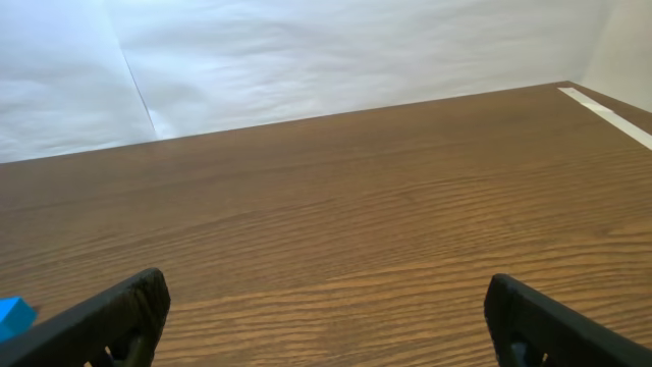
lateral correction for the blue cube: left
the blue cube forward distance from tips along the gripper's axis: 9 centimetres
